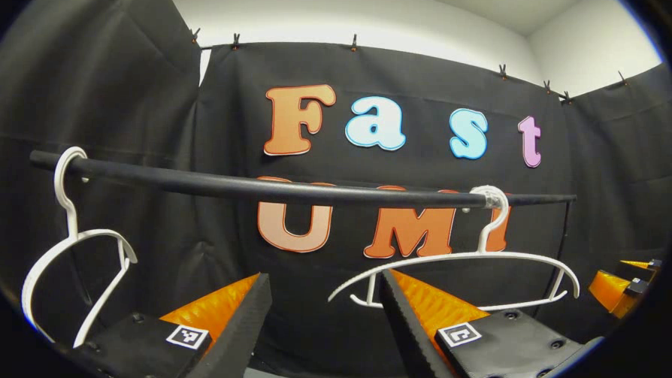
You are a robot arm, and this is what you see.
The z-distance from the camera to the black rail located at <295, 189> is 17.3 centimetres.
Between point <218, 29> and point <162, 136>, the greater distance from the camera belongs to point <218, 29>.
From the lens, point <476, 72> is about 93.3 centimetres away.
From the viewpoint of this photo, point <301, 14> is 96.2 centimetres away.
The z-distance from the camera to point <181, 147> is 80.6 centimetres.
From the look of it, point <437, 121> is 91.9 centimetres from the camera.
The distance between the lens and point <520, 168> is 90.1 centimetres.
distance from point <181, 147> to the black rail located at <295, 189> is roughly 88.1 centimetres
